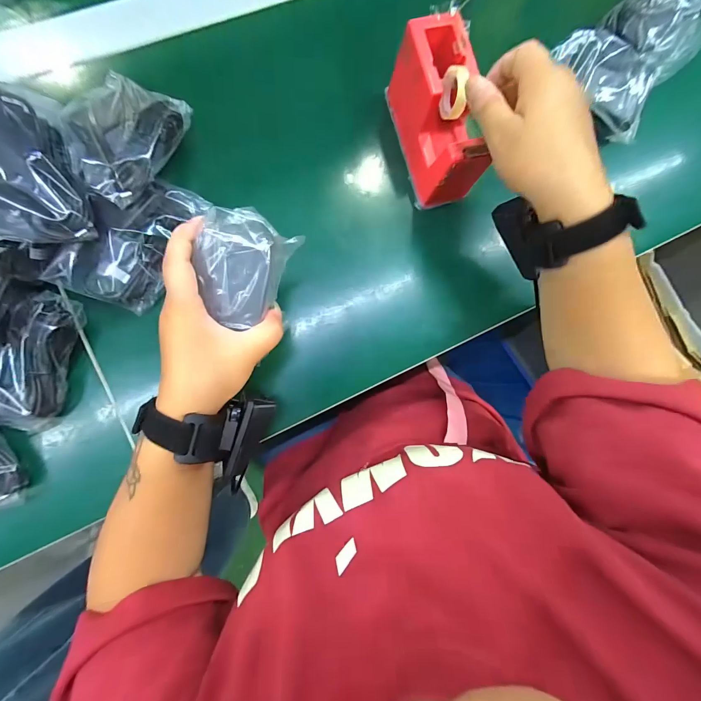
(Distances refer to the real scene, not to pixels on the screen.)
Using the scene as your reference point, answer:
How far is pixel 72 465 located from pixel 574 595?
69.6cm

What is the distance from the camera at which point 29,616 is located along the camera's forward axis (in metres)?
0.37

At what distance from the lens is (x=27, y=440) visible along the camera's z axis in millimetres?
286

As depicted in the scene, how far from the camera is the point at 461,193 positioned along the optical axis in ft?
1.10

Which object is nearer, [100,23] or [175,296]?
[175,296]

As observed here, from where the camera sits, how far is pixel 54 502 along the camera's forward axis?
523 millimetres

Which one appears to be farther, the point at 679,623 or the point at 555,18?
the point at 555,18

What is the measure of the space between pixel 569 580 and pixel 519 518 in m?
0.04

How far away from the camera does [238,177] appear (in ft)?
1.10

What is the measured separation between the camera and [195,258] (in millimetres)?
221

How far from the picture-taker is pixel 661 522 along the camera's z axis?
0.536 ft

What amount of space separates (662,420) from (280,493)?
15.51 inches

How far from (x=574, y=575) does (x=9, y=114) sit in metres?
0.45

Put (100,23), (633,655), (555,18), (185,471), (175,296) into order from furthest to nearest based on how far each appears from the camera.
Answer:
(555,18) > (100,23) > (185,471) > (175,296) > (633,655)

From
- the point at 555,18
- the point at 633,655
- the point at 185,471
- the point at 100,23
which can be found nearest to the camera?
the point at 633,655

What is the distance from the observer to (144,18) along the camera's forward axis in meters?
0.33

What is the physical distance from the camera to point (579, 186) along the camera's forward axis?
0.684 ft

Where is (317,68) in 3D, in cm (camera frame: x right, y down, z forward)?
(-3.4, -29.2, 33.4)

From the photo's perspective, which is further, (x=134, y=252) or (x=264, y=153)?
(x=264, y=153)

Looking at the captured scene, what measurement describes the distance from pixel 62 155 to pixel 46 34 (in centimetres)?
16.1

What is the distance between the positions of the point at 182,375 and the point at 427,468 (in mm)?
186

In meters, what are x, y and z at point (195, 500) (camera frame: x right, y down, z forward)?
(-0.124, 0.121, 0.260)

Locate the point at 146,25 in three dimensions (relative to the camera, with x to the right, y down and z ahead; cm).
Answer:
(-21.3, -34.1, 33.7)
